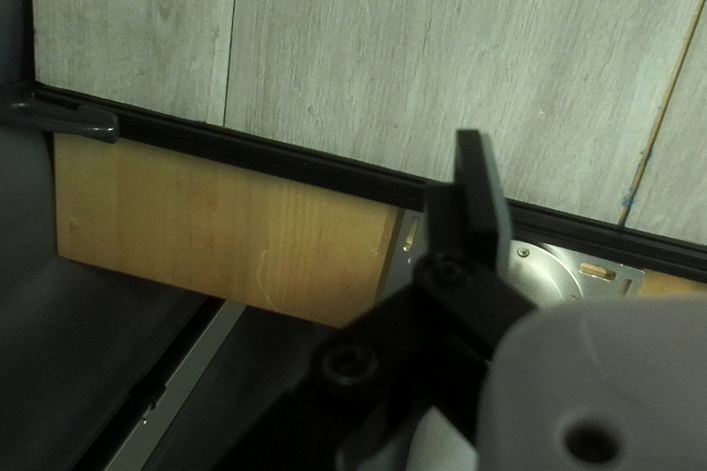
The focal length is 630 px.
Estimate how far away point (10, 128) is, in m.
0.487
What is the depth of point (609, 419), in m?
0.068
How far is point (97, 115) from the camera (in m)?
0.475
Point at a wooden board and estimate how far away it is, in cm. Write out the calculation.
Position in the image: (264, 241)
Edge pixels: (56, 188), (381, 270)
Apparent size = √((381 - 56)² + (270 - 188)²) = 335 px
True size ≈ 28.3 cm
Depth = focal length × true size / apparent size = 630 × 28.3 / 335 = 53.2 cm
